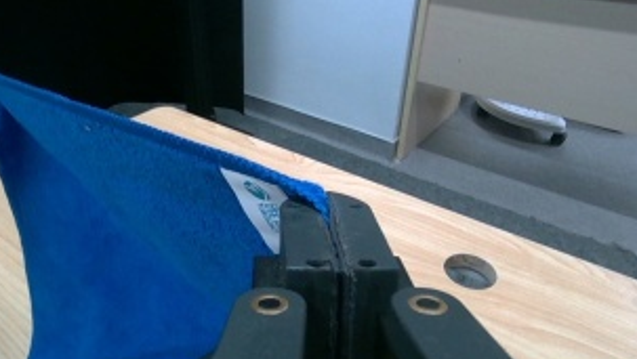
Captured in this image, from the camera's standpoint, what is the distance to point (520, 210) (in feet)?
5.00

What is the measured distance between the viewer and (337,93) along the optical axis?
1783mm

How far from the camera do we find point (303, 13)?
5.582 ft

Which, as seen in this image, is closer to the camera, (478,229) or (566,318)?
(566,318)

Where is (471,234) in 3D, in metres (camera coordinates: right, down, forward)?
(0.166, 0.060, 0.511)

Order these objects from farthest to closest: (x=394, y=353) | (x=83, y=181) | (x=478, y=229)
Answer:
(x=478, y=229), (x=83, y=181), (x=394, y=353)

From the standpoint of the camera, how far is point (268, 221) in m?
0.14

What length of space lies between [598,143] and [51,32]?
6.688 ft

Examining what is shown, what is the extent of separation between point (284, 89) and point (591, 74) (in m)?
1.07

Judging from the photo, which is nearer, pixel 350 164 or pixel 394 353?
pixel 394 353

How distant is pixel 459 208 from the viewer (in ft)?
5.01

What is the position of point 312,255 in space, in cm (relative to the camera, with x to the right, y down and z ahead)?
(-0.1, 1.4, 8.3)

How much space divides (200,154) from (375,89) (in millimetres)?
1586

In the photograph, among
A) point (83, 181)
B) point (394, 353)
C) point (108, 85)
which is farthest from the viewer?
point (108, 85)

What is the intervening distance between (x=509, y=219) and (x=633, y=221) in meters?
0.39

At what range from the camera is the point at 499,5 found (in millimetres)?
1367

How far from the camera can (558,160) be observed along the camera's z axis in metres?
1.80

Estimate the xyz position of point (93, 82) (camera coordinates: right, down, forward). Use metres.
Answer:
(-0.768, -0.331, 1.515)

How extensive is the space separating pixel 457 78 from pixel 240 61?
783 mm

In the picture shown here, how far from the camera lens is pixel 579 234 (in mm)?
1443

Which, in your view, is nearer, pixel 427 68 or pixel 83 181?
pixel 83 181

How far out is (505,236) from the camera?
0.51 metres

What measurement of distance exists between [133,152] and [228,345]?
122 millimetres
